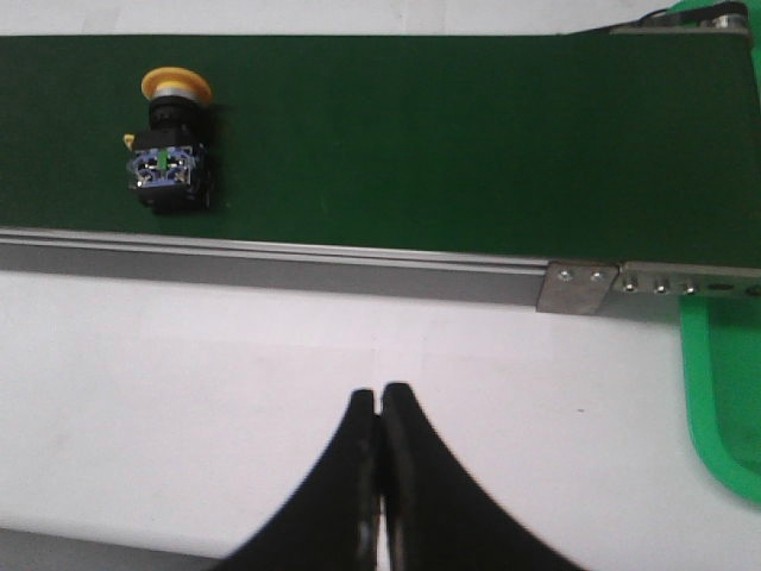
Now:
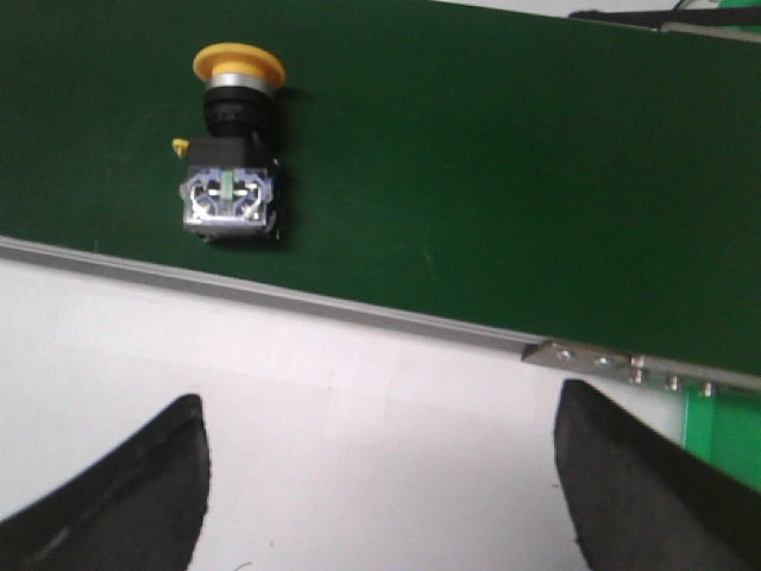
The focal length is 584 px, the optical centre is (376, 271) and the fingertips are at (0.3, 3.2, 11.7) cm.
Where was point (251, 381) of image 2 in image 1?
[305, 350]
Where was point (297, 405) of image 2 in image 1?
[346, 366]
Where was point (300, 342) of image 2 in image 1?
[343, 315]
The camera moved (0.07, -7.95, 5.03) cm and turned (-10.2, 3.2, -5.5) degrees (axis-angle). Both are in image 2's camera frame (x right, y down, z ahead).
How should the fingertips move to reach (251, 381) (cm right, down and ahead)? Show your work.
In image 1: (305, 350)
Lens distortion: small
With the camera's turn undone = (305, 350) rotated by (10.2, -3.2, 5.5) degrees = (270, 237)
Shift in y = 237 - 381 = -144 px
Pixels from centre = 237 - 271 = -34 px
Depth = (focal length * move down - pixels from centre * move ahead) / shift = (584 * (-7.95) - (-34) * 5.03) / (-144) = (-4642.8 - (-171.02)) / (-144) = -4471.78 / (-144) = 31.1 cm
Right of the camera = (x - centre x) * depth / focal length = (251 - 376) * 31.1 / 584 = -6.7 cm
Down from the camera = (y - centre y) * depth / focal length = (381 - 271) * 31.1 / 584 = 5.9 cm
From the fingertips = (right, down, depth) - fingertips = (-6.7, 5.9, 31.1) - (0.3, 3.2, 11.7) = (-7.0, 2.7, 19.4) cm
Would closing now pinch that exact spot? no
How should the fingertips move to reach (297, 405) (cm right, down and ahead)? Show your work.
In image 1: (346, 366)
Lens distortion: small
With the camera's turn undone = (346, 366) rotated by (10.2, -3.2, 5.5) degrees = (310, 257)
Shift in y = 257 - 405 = -148 px
Pixels from centre = 257 - 271 = -14 px
Depth = (focal length * move down - pixels from centre * move ahead) / shift = (584 * (-7.95) - (-14) * 5.03) / (-148) = (-4642.8 - (-70.42)) / (-148) = -4572.38 / (-148) = 30.9 cm
Right of the camera = (x - centre x) * depth / focal length = (297 - 376) * 30.9 / 584 = -4.2 cm
Down from the camera = (y - centre y) * depth / focal length = (405 - 271) * 30.9 / 584 = 7.1 cm
From the fingertips = (right, down, depth) - fingertips = (-4.2, 7.1, 30.9) - (0.3, 3.2, 11.7) = (-4.5, 3.9, 19.2) cm
Would closing now pinch that exact spot? no
